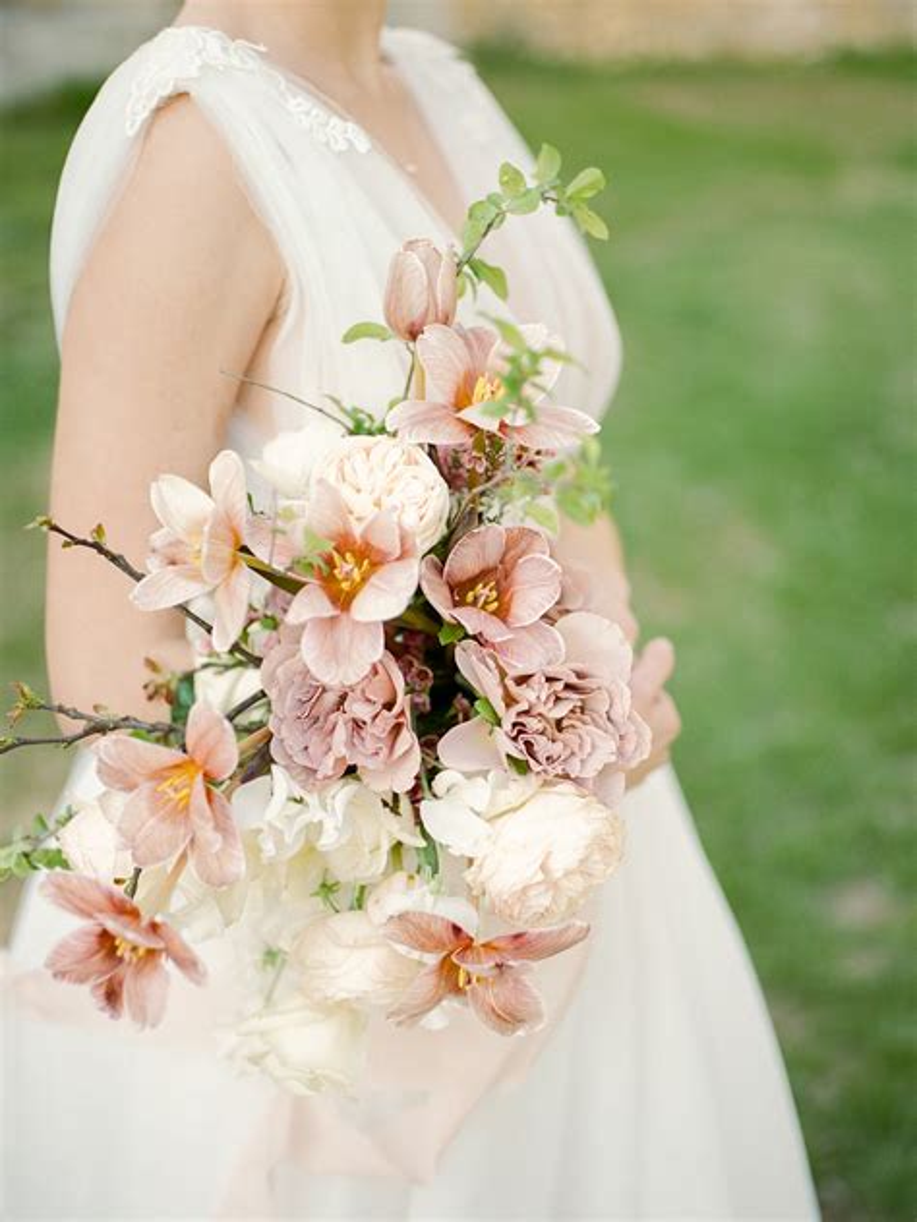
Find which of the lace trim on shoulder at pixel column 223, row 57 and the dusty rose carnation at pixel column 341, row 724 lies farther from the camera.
The lace trim on shoulder.
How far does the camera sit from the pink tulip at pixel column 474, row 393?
~1.11 meters.
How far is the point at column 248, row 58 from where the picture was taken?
~1.34 meters.
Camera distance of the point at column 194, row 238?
~1.28 meters.
